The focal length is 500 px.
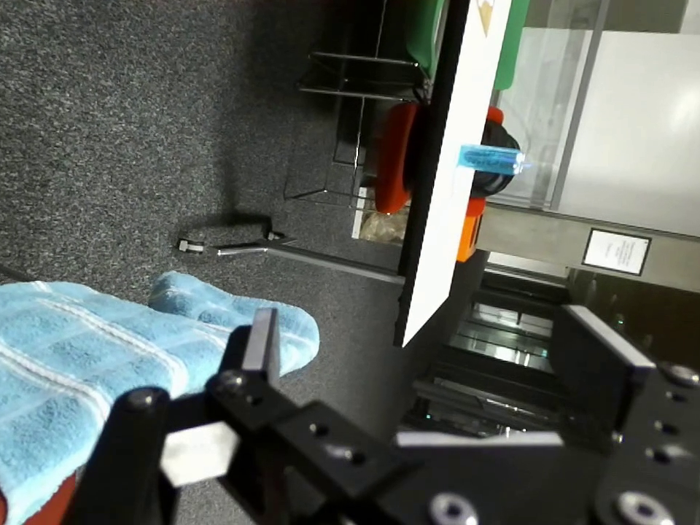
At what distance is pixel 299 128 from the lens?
81.25 inches

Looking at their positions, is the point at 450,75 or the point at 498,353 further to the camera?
the point at 498,353

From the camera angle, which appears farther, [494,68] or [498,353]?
[498,353]

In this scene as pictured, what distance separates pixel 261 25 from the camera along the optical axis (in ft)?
5.360

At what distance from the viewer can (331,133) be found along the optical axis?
2389mm

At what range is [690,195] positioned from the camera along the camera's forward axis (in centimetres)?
299.5

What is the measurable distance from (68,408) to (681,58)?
356.0 centimetres

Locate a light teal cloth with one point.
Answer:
(95, 342)

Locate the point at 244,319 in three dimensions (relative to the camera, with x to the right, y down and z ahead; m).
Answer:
(-0.112, 0.061, 0.523)

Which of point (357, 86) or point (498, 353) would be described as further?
point (498, 353)

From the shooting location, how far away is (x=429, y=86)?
217.2 centimetres

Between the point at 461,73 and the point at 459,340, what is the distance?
6.507 meters

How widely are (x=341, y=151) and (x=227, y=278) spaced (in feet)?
3.572

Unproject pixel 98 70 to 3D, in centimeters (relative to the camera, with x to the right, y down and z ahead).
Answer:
(-56.0, -42.8, 107.0)

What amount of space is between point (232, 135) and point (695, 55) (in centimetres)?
273.4

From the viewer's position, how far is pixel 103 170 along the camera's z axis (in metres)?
1.142

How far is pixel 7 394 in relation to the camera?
0.252m

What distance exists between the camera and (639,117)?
9.897 feet
